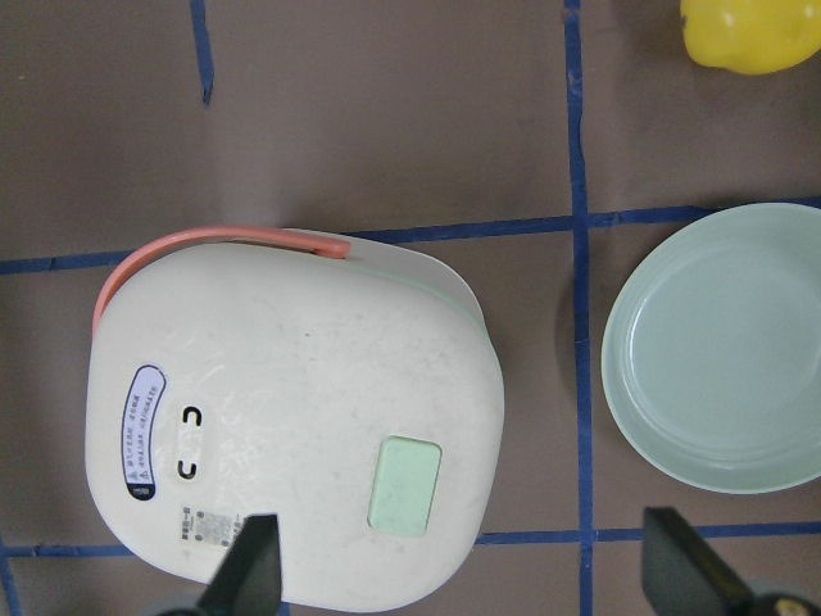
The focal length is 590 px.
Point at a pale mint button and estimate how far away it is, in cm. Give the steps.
Pixel: (408, 461)
Edges: (375, 481), (434, 492)
Size in the image = sqrt((434 - 375)^2 + (492 - 481)^2) = 60 px
True size: about 2.6 cm
Depth = focal length * true size / size in the image = 590 * 2.6 / 60 = 25.6 cm
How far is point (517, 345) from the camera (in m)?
0.424
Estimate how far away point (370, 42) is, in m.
0.389
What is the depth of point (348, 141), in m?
0.403
